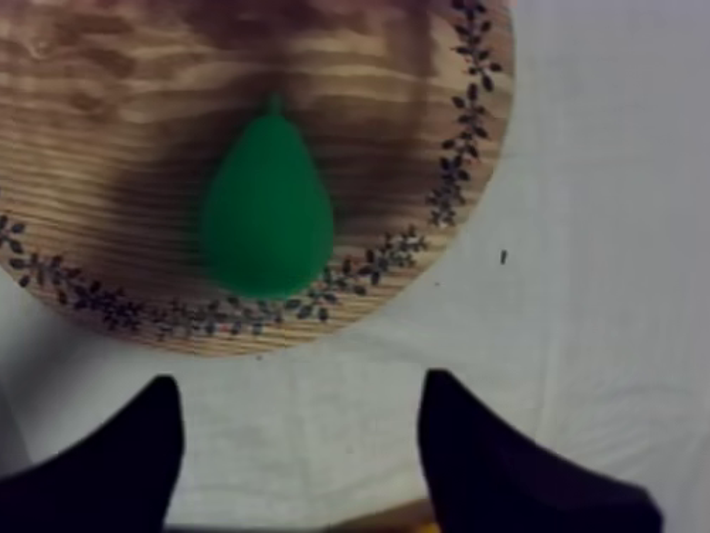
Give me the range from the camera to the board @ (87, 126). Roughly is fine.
24 centimetres
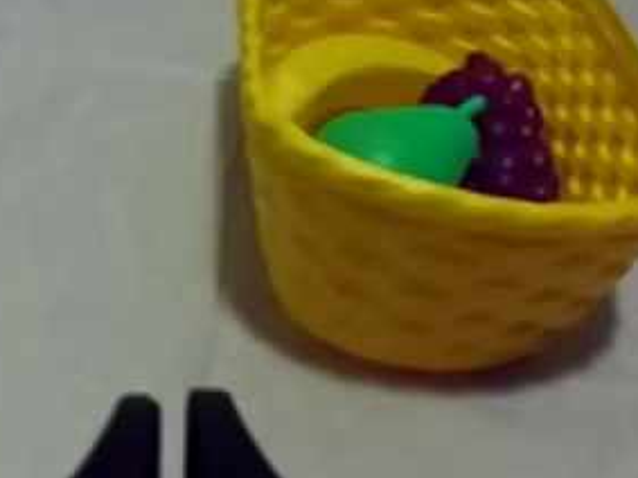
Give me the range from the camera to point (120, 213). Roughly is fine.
37 centimetres
